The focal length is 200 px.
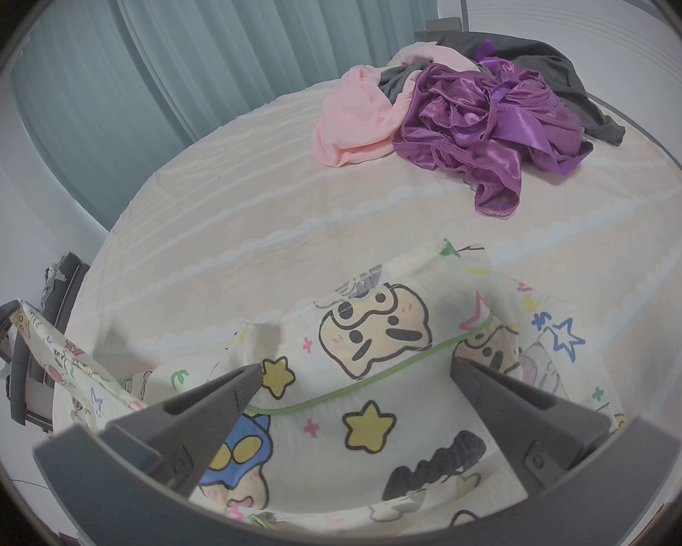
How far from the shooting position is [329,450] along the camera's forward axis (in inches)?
2.86

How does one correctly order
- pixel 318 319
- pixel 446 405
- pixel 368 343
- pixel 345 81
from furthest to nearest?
pixel 345 81 > pixel 318 319 > pixel 368 343 > pixel 446 405

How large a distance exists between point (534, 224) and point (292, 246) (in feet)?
0.63

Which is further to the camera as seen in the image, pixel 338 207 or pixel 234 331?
pixel 338 207

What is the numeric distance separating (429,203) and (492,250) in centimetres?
6.1

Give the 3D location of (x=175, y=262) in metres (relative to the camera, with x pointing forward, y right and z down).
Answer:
(0.212, -0.208, -0.012)

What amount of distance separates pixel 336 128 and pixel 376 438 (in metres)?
0.27

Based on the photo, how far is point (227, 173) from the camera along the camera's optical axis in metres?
0.32

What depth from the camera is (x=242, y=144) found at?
1.327 feet

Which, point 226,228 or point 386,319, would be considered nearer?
point 386,319

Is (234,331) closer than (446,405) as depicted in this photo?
No

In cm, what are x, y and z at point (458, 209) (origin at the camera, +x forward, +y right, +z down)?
(13.6, 9.0, -4.8)

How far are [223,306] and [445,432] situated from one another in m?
0.17

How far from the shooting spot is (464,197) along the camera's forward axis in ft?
0.46

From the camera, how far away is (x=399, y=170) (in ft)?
0.59

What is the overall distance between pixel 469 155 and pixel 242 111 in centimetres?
143.2

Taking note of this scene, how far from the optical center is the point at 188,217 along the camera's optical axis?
0.884 ft

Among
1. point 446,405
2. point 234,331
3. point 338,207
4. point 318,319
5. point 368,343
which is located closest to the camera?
point 446,405

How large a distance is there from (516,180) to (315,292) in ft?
0.64

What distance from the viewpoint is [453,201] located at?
0.14m

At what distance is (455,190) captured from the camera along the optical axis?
0.480ft

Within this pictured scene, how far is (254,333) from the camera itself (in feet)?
0.35

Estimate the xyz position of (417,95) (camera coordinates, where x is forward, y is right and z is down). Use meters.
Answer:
(0.147, 0.074, -0.174)
